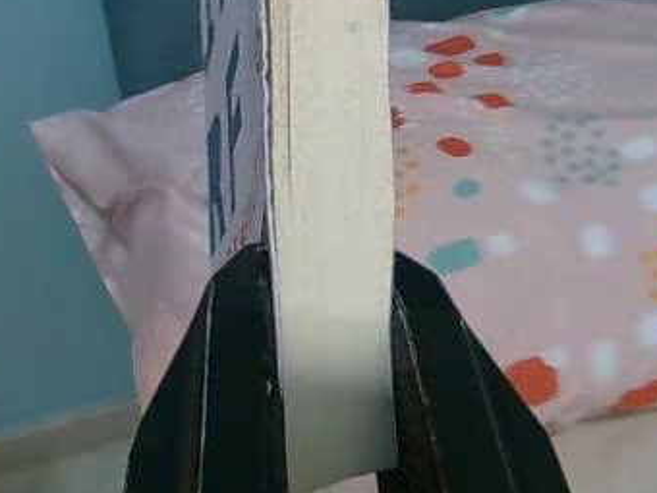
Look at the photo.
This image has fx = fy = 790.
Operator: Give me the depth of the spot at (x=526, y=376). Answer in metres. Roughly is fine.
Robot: 0.43
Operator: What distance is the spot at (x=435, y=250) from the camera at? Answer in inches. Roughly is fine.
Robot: 17
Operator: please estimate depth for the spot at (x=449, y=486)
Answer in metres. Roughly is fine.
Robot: 0.07
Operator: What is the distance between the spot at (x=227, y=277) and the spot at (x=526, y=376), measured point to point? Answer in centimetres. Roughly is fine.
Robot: 36
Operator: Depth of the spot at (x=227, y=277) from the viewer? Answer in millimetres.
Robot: 90
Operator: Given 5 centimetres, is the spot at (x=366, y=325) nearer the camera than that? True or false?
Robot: false
